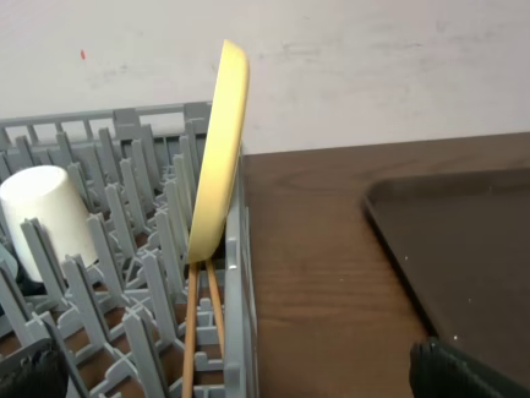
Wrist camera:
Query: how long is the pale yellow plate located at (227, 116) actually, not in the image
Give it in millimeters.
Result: Best guess, 153 millimeters.
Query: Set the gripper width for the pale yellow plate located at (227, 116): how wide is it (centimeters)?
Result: The pale yellow plate located at (227, 116): about 2 centimeters.
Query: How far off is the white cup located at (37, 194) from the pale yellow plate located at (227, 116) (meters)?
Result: My estimate is 0.18 meters.
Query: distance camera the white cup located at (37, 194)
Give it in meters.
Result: 0.32 meters, roughly.
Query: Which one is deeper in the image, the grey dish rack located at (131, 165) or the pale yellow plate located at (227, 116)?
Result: The grey dish rack is the farther one.
